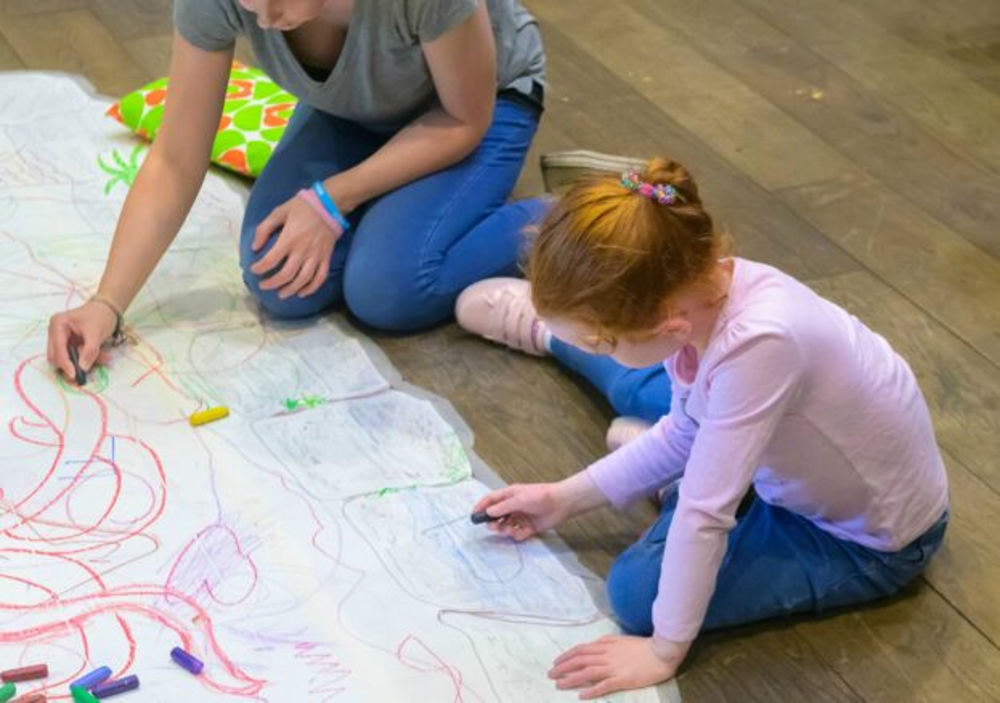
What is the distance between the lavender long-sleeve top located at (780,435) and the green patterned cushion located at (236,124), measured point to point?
I'd say 5.7 ft.
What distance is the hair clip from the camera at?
Looks like 9.4 ft.
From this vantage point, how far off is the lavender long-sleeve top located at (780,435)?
It's about 10.1 ft away.
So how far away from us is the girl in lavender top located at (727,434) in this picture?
Roughly 9.7 ft.
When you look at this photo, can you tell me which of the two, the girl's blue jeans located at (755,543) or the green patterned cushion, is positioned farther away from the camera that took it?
Farther: the green patterned cushion
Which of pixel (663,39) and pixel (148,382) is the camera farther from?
That's pixel (663,39).
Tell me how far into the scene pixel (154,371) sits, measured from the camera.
It's roughly 12.1 ft from the lens.
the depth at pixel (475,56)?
Its depth is about 12.1 ft.
